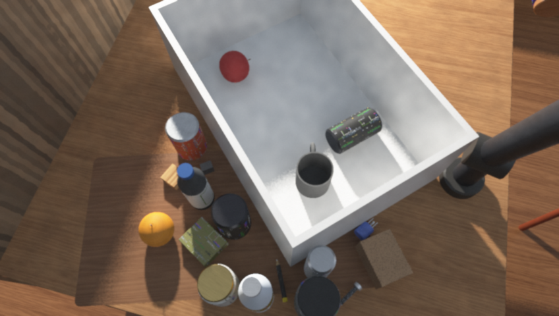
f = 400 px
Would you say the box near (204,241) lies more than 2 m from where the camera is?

No

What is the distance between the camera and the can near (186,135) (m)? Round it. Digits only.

0.86

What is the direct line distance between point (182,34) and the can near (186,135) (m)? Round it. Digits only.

0.27

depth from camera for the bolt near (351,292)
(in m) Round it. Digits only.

0.82

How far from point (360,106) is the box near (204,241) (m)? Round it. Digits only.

0.50

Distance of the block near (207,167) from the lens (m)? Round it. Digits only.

0.92

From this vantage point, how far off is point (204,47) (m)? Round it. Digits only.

1.03

